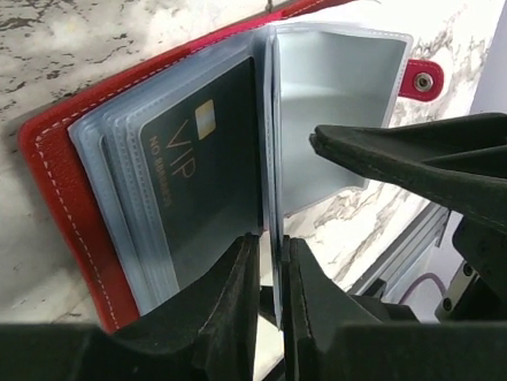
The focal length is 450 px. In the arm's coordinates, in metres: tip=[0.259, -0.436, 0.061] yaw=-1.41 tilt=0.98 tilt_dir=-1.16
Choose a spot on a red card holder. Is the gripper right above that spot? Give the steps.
Red card holder: at (48, 150)
Going straight down, the gripper lands at: (216, 218)
Error right in the image ≈ -0.039 m
Error up in the image ≈ 0.045 m
Image right, in the arm's axes = (cos(yaw), sin(yaw)) = (cos(-1.41), sin(-1.41)) = (0.160, -0.987)
Image up, in the arm's axes = (-sin(yaw), cos(yaw)) = (0.987, 0.160)
Move = error right × image right + error up × image up = -0.039 × (0.160, -0.987) + 0.045 × (0.987, 0.160) = (0.038, 0.046) m
New position = tip + move = (0.259, -0.436) + (0.038, 0.046) = (0.297, -0.390) m
Distance to move = √(0.038² + 0.046²) = 0.060 m
Lined up (within 0.02 m)? 0.060 ≥ 0.02, so no
